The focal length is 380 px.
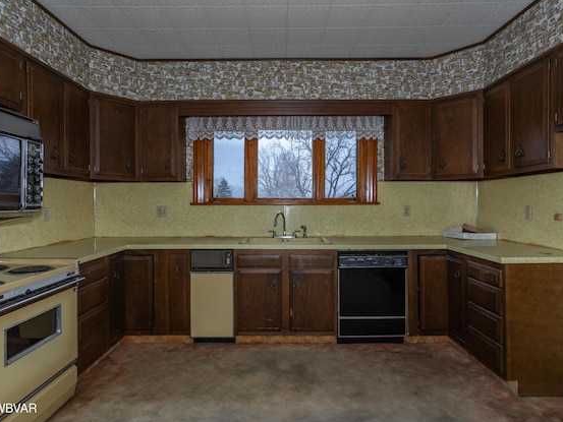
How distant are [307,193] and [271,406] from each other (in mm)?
2186

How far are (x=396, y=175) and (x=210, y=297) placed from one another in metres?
2.10

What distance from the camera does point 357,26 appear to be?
3147mm

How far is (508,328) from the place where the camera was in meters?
2.51

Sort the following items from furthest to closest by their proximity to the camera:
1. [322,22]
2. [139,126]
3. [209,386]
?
[139,126], [322,22], [209,386]

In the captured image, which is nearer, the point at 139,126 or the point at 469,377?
the point at 469,377

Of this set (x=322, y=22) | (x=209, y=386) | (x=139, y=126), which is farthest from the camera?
(x=139, y=126)

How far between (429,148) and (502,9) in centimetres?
124

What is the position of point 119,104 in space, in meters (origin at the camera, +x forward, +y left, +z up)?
(3.52, 1.51, 1.00)

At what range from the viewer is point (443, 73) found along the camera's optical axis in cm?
370

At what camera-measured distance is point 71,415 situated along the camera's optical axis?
224 cm

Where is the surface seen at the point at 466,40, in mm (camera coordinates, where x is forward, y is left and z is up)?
(3418, -1669, 1541)

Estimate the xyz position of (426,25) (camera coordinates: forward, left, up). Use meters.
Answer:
(3.13, -1.19, 1.53)

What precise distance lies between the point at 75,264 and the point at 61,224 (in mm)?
1077

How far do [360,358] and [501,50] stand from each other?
2850mm

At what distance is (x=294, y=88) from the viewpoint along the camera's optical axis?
12.4ft

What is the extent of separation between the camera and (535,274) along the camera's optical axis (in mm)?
2504

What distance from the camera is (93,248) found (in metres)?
3.02

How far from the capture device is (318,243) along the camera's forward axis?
343 cm

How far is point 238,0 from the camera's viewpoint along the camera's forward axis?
2738mm

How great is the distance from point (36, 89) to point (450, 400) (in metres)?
3.42
